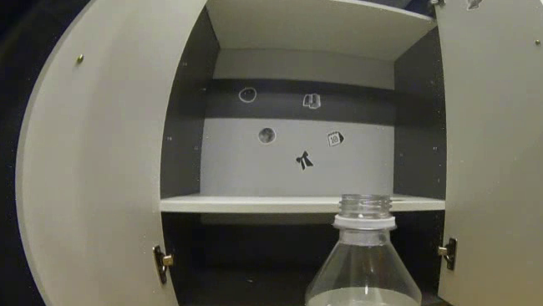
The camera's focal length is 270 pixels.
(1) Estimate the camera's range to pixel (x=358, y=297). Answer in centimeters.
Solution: Approximately 8.8 cm.
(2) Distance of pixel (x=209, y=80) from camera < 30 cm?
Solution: no
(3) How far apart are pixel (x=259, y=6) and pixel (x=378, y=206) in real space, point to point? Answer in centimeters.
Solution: Straight line: 53.3 cm.
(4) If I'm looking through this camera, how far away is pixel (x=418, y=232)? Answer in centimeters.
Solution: Roughly 42.4 cm from the viewpoint.
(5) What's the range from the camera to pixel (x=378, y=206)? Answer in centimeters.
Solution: That's 10.1 cm.
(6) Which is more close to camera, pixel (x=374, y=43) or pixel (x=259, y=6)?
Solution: The nearer one is pixel (x=259, y=6).
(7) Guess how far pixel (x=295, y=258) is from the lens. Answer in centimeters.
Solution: Somewhere near 56.8 cm.
